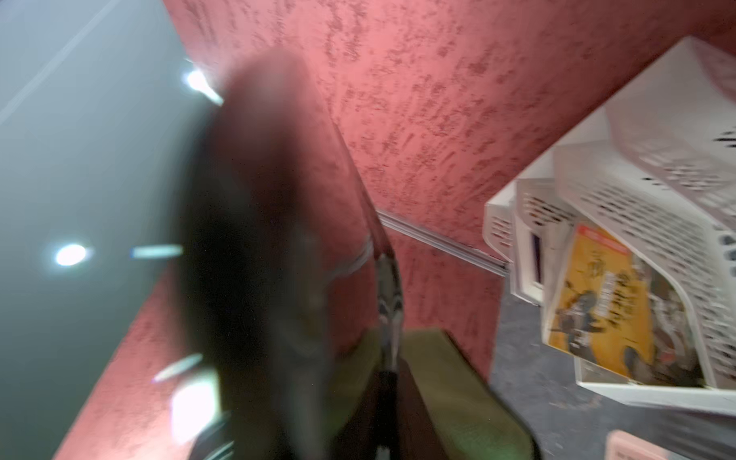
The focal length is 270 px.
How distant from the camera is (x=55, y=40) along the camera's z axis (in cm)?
121.9

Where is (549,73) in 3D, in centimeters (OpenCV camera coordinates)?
(23.0, -18.6, 33.7)

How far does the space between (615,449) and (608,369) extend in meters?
0.113

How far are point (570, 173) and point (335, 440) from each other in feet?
1.506

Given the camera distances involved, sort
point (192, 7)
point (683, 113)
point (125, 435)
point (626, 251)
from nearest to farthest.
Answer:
point (683, 113)
point (626, 251)
point (192, 7)
point (125, 435)

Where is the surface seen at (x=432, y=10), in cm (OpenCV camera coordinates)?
(7.7, -24.4, 31.6)

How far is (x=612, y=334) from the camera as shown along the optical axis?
36.4 cm

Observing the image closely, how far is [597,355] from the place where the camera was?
358 mm

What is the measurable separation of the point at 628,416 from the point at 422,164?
0.531 metres

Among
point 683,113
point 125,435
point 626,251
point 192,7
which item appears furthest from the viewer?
point 125,435

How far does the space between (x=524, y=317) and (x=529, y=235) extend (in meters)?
0.392

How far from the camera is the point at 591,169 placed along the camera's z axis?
0.398 meters

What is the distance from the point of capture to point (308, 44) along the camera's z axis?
41.3cm

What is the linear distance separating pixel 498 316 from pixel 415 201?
467 millimetres

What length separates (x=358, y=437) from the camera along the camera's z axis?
0.063 metres

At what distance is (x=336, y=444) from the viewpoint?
6.2 cm

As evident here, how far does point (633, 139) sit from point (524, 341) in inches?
21.05

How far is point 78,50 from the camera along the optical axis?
1306mm

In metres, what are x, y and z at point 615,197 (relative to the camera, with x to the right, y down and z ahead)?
(0.358, -0.044, 0.390)

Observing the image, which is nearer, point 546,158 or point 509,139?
point 546,158

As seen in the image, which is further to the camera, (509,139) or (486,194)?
(486,194)

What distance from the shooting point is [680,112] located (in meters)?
0.314

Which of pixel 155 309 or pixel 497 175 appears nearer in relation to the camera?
pixel 497 175
